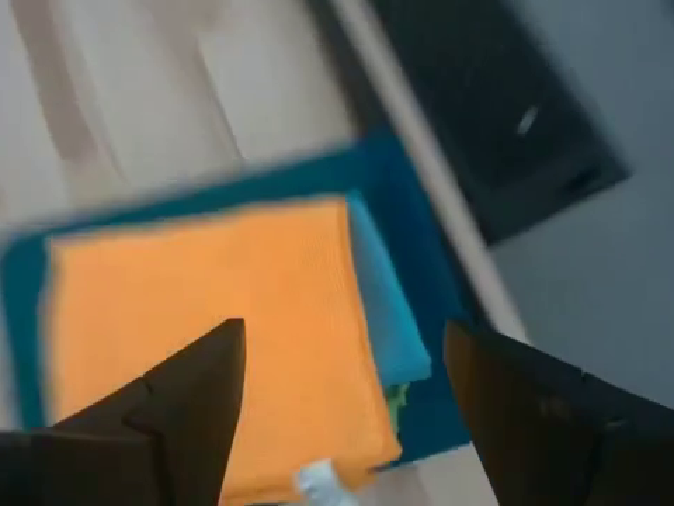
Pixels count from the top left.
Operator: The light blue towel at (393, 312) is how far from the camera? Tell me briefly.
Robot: About 231mm.
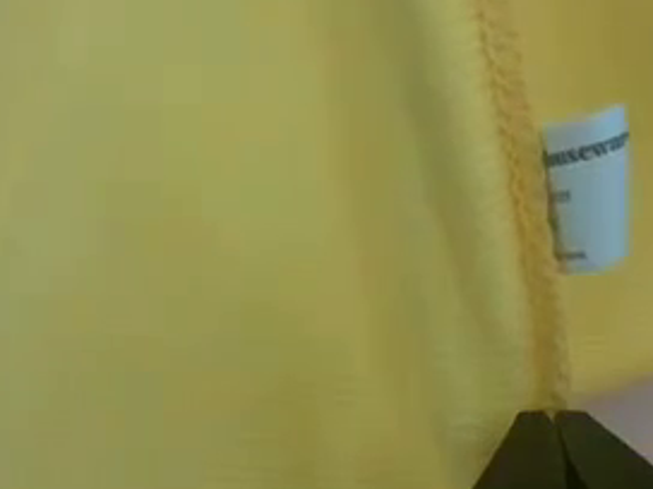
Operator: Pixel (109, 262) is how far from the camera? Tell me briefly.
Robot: About 161mm.
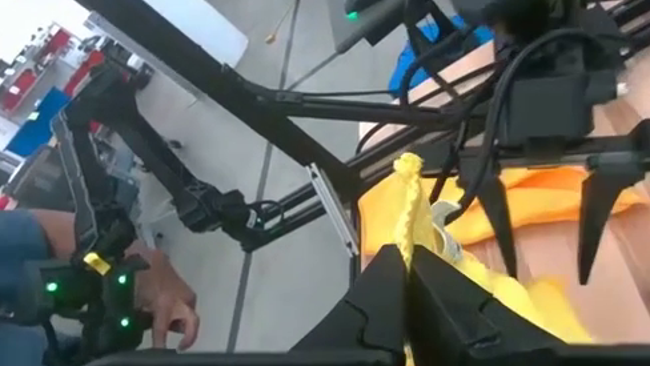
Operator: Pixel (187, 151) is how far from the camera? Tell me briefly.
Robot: About 4107mm.
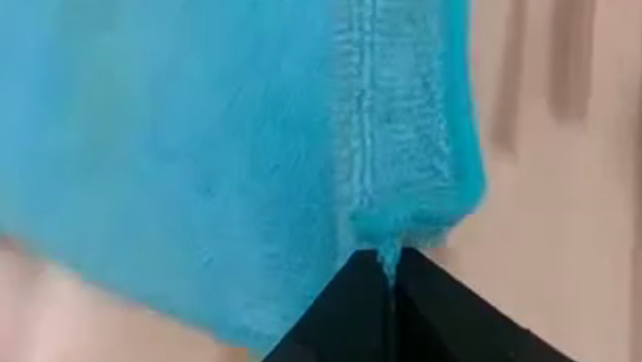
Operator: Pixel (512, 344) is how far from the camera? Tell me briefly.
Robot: About 72mm.
